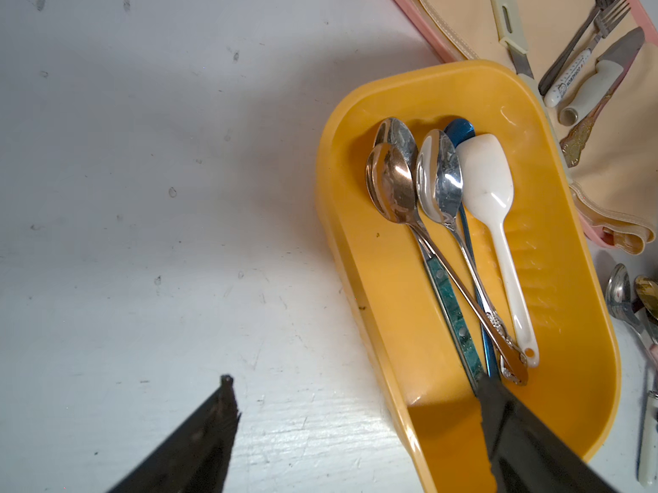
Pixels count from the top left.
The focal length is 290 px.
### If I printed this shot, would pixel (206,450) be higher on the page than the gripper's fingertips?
No.

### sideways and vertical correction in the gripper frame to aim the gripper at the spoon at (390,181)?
It's 22mm right and 30mm up.

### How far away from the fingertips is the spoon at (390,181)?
It's 127mm.

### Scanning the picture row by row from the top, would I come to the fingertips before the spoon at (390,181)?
No.

